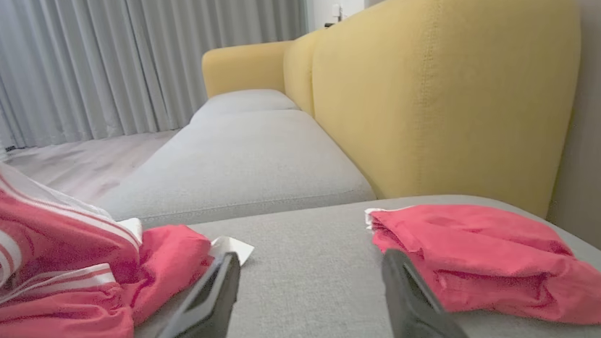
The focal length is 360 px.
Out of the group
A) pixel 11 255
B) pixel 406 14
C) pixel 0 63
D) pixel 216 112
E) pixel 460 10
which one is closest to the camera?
pixel 11 255

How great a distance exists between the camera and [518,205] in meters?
0.665

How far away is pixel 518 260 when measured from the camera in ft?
0.779

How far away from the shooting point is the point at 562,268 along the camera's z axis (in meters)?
0.229

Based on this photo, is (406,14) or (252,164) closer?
(406,14)

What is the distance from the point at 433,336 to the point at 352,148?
929 mm

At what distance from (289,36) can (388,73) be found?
10.347 ft

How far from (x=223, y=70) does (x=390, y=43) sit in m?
2.321

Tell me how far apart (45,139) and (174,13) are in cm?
175.6

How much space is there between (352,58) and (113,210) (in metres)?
0.677

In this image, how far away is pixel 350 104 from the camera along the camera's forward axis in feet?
3.285

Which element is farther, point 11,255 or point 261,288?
point 261,288

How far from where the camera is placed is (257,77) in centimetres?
284.4

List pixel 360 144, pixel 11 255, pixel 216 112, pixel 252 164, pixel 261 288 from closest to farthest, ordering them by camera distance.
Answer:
pixel 11 255 < pixel 261 288 < pixel 252 164 < pixel 360 144 < pixel 216 112

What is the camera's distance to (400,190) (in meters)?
0.695

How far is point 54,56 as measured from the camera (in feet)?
11.313

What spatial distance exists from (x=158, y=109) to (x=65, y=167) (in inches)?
49.14

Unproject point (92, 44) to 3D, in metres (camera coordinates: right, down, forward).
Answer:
(-1.888, -1.116, 3.467)

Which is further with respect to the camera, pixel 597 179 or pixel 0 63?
pixel 0 63

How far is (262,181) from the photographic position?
68.8cm

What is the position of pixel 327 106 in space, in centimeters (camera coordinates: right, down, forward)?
(9.7, -22.0, 133.7)

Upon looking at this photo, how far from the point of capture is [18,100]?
11.418ft

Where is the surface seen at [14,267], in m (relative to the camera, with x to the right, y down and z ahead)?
(-0.182, 0.062, 0.218)
